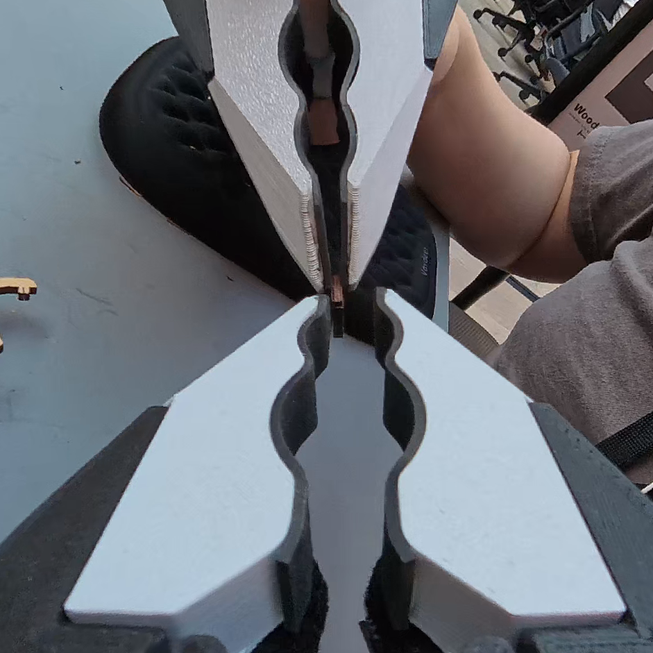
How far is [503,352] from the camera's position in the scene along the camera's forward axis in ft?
1.098

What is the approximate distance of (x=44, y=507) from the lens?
7.8 centimetres

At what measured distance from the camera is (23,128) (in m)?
0.217

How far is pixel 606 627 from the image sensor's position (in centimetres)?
6.0

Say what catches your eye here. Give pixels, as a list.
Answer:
- black mesh chair seat [166,143]

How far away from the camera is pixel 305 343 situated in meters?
0.114

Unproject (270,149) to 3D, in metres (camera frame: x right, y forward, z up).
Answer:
(-0.014, 0.150, 0.046)

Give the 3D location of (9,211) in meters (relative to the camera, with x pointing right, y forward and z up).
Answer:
(-0.105, 0.196, 0.037)

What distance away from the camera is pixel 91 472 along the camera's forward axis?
0.276 feet

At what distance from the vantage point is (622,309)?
0.275m

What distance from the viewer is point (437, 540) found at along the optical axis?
2.76 inches
